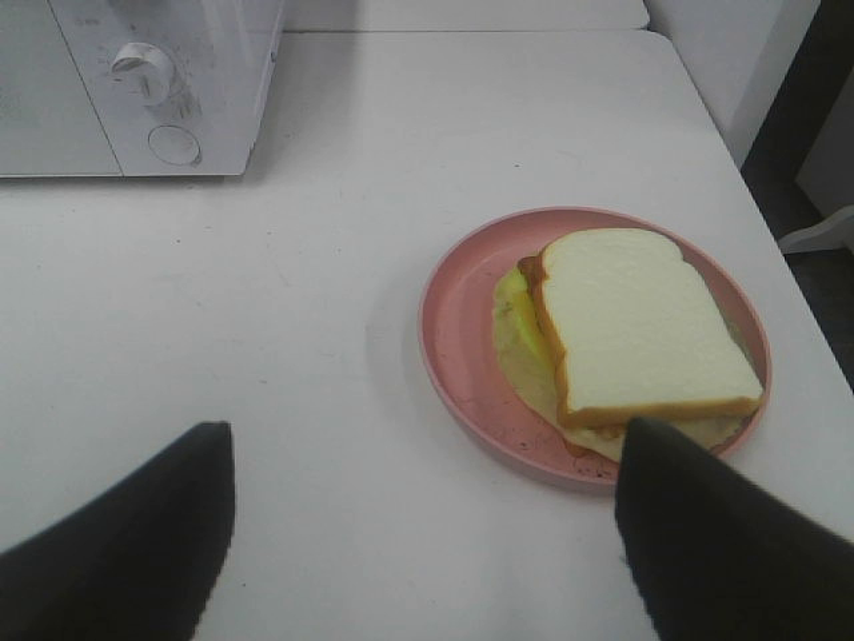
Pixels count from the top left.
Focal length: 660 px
Euclidean distance to the pink plate at (454, 341) from fingertips (millimeters): 307
gripper lateral delta to the sandwich at (641, 335) (millimeters): right 125
forward gap from fingertips along the tool axis to the sandwich at (641, 335) (millimeters): 238
